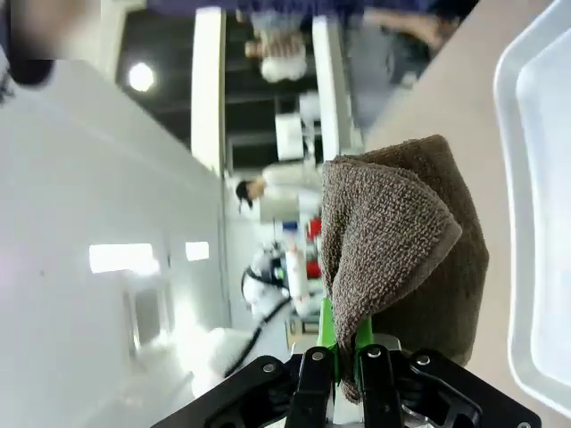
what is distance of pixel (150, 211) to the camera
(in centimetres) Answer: 321.3
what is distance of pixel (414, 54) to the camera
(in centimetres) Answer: 179.0
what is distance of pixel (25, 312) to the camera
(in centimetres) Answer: 137.8
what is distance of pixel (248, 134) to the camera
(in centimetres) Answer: 645.7
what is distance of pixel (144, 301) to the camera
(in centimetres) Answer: 286.5
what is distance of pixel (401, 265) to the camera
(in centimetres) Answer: 9.7
